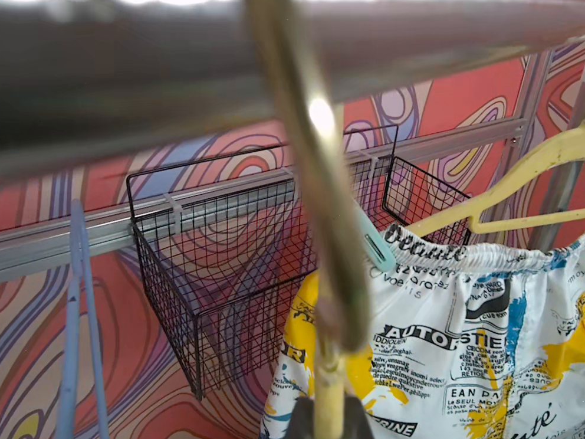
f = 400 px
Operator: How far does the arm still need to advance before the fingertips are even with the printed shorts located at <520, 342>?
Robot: ~0.178 m
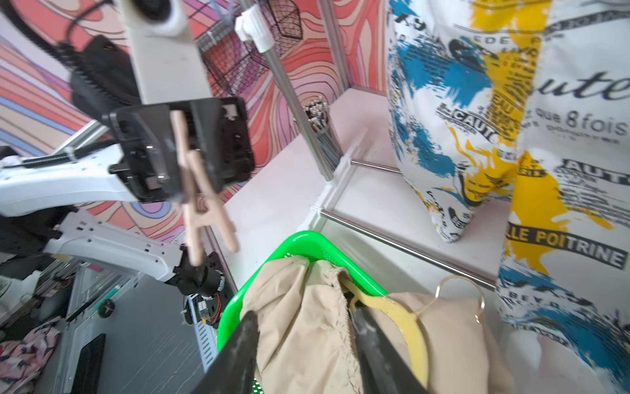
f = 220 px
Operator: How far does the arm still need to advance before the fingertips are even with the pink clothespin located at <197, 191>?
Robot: ~0.048 m
